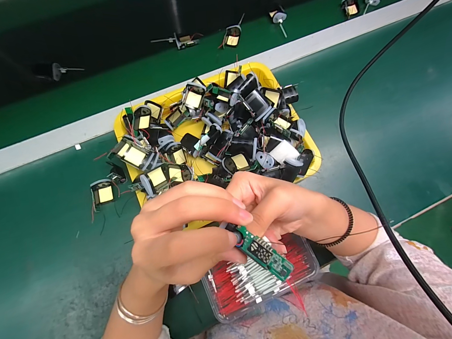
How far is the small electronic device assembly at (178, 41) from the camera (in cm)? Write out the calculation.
Edges: (150, 41), (198, 41)
Real size: about 11.2 cm
Size in the image = 198 - 150 = 48 px
Focal length: about 200 px
Depth = focal length * real size / size in the image = 200 * 11.2 / 48 = 46.7 cm
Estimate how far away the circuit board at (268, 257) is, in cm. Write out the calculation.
Edges: (236, 228), (293, 270)
Real size: about 4.5 cm
Size in the image = sqrt((293 - 236)^2 + (270 - 228)^2) = 71 px
Depth = focal length * real size / size in the image = 200 * 4.5 / 71 = 12.7 cm
